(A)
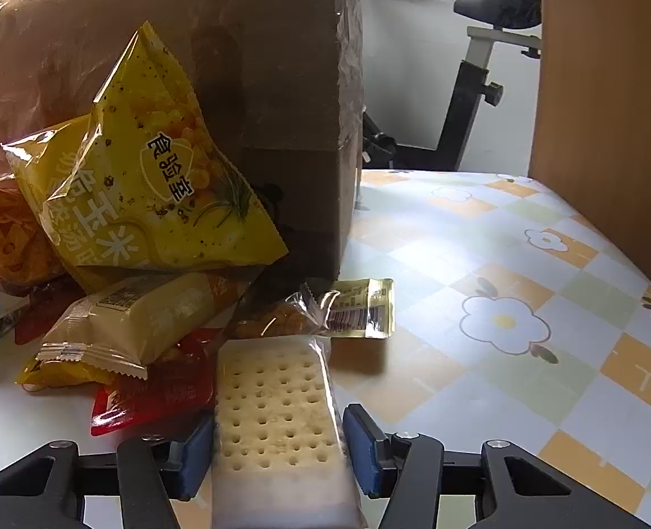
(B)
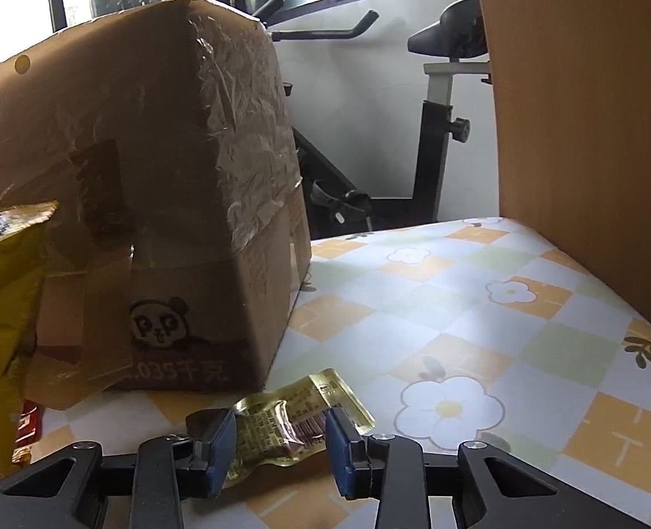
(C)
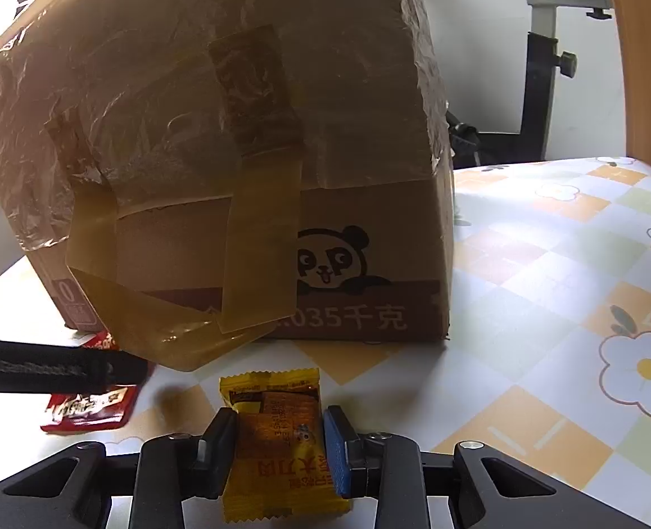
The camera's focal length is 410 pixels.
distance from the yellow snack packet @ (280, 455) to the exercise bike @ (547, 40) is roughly eight hundred eighty-six millimetres
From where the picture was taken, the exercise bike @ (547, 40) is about six hundred sixty-eight millimetres away.
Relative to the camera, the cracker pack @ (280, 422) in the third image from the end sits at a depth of one hundred twenty-three millimetres.
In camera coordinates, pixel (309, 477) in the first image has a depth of one hundred four millimetres.
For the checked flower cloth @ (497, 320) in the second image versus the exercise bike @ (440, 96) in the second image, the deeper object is the exercise bike.
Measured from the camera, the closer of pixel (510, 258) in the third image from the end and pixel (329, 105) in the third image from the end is pixel (329, 105) in the third image from the end.
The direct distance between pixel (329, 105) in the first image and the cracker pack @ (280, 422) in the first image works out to one hundred fifty-six millimetres.
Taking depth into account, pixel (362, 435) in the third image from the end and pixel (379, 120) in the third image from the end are one thousand three hundred seventy-nine millimetres apart.
